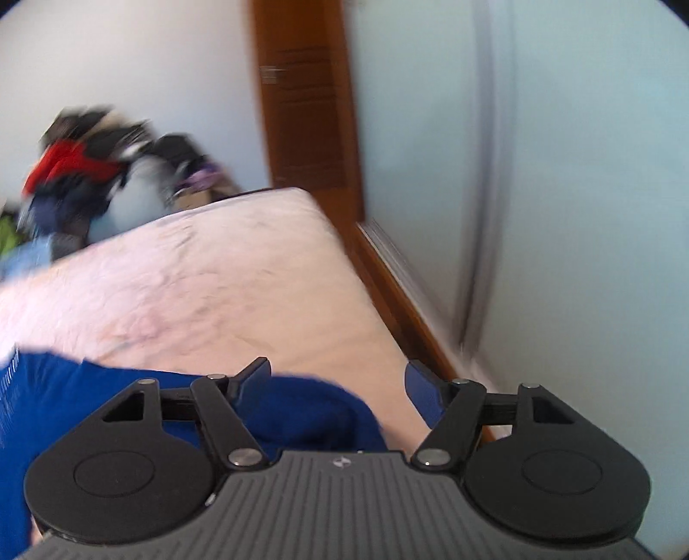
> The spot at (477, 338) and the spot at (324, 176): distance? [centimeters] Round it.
191 centimeters
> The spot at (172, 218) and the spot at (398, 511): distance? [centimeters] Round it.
77 centimeters
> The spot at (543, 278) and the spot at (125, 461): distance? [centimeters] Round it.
58 centimeters
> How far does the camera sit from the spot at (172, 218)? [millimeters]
664 millimeters
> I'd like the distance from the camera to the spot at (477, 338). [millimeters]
739 millimeters
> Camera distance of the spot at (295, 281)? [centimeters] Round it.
41 centimeters
